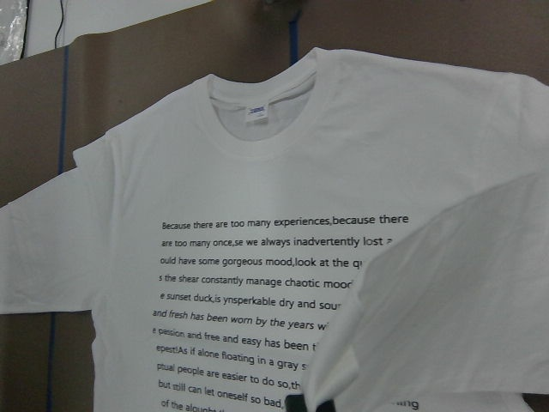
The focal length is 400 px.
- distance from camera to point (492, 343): 30 cm
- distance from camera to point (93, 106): 61 cm
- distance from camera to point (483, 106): 39 cm
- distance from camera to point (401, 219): 41 cm
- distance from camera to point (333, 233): 43 cm
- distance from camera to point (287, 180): 46 cm
